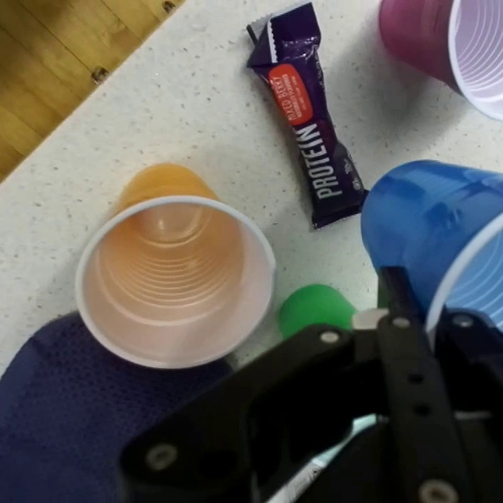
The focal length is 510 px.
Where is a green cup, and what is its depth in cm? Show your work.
Location: (314, 307)
Edge pixels: (278, 314), (351, 303)
Span in the image = sqrt((351 - 278)^2 + (314 - 303)^2) = 74 px
Physical span ≈ 5.8 cm
Depth = focal length * physical span / span in the image = 510 * 5.8 / 74 = 40.0 cm
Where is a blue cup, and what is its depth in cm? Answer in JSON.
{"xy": [418, 209], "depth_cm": 17.2}
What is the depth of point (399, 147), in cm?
37.8
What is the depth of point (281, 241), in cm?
38.1
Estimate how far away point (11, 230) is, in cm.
32.2
